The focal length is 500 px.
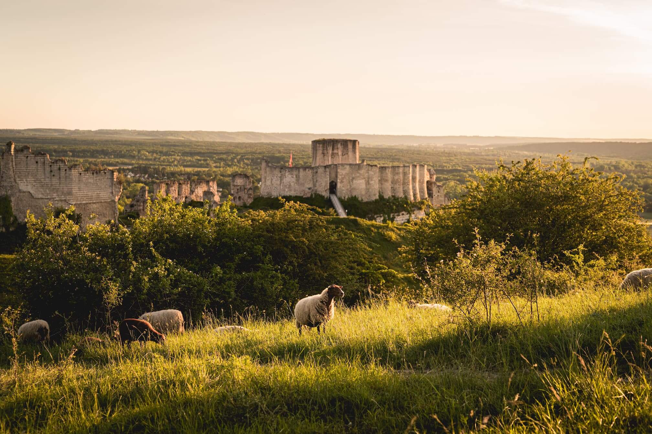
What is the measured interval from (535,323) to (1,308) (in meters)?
17.5

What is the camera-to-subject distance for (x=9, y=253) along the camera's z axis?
31.5 m

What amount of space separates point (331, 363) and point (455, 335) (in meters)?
2.00

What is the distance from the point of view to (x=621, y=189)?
23281 millimetres

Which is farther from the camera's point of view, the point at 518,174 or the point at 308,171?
the point at 308,171

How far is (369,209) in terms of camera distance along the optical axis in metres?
57.4

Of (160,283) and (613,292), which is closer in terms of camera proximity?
(613,292)

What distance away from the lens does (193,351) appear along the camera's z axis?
8.72m

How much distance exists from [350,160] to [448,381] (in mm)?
62851

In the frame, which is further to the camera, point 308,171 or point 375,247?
point 308,171

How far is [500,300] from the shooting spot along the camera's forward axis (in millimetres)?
10391

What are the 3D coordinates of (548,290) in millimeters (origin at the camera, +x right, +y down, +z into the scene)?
(6028, 2002, 13570)

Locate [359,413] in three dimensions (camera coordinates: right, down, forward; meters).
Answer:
(0.39, 2.24, 5.71)

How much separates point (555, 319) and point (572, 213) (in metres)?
15.6

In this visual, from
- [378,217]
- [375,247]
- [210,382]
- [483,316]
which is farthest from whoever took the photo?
[378,217]

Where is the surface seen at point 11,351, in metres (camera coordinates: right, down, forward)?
(-7.51, 3.22, 11.93)

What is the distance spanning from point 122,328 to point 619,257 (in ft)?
63.2

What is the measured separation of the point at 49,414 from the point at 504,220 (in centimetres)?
1932

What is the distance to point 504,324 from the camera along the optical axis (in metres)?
7.80

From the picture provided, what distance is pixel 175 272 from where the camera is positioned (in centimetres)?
1706

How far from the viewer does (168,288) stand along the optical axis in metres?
16.2

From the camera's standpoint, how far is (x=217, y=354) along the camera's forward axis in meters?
8.20

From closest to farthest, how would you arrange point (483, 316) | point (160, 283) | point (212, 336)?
point (483, 316), point (212, 336), point (160, 283)
